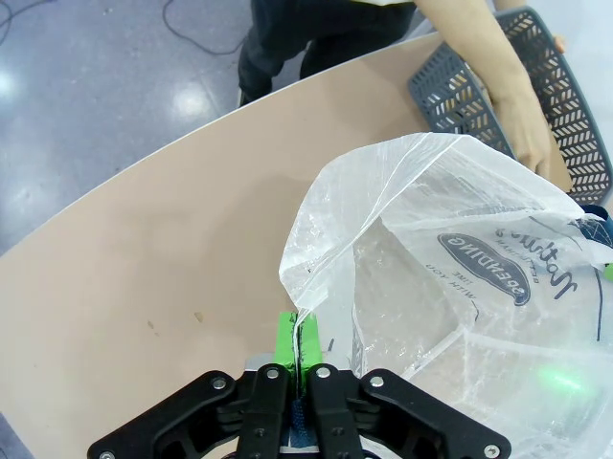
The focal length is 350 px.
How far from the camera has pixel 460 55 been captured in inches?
11.91

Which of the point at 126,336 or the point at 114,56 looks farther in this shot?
the point at 114,56

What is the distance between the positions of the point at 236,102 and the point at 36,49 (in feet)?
3.581

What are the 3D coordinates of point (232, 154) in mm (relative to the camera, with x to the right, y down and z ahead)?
(-86, -93, 391)

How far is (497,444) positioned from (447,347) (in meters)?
0.403

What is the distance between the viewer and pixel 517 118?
0.307 metres

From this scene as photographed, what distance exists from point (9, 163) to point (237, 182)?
1.461 m

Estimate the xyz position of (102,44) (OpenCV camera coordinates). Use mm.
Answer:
(-920, -857, 1208)

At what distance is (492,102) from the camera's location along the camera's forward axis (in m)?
0.318

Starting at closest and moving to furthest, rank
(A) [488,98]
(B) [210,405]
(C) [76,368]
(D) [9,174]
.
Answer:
(B) [210,405] < (A) [488,98] < (C) [76,368] < (D) [9,174]

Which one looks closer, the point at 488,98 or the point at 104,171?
the point at 488,98

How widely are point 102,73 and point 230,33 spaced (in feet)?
1.930

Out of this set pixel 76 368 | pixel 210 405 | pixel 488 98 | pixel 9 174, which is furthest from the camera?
pixel 9 174

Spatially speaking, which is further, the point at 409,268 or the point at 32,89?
the point at 32,89

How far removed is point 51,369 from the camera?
13.36 inches

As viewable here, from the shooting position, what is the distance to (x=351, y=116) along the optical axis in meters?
0.418

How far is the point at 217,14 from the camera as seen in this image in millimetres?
1314

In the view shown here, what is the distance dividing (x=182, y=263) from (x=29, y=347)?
0.253 metres

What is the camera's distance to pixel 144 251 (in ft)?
1.214

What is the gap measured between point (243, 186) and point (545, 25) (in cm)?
47.8

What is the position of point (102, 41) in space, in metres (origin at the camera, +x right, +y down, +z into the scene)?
(-0.924, -0.874, 1.207)

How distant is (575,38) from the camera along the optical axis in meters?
0.779

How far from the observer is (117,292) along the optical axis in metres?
0.362
